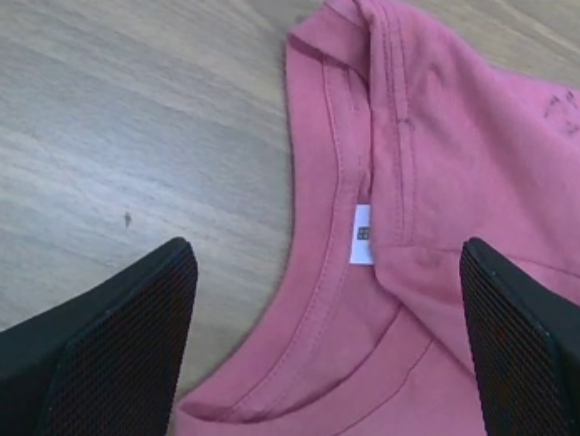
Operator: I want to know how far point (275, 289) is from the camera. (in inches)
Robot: 10.7
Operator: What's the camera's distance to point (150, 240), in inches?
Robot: 10.4
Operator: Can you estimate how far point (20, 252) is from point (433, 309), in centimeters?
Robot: 16.3
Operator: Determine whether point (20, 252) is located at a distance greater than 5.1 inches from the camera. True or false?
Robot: true
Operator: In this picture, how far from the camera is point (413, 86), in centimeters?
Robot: 27.0
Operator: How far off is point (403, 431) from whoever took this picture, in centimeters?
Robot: 27.7
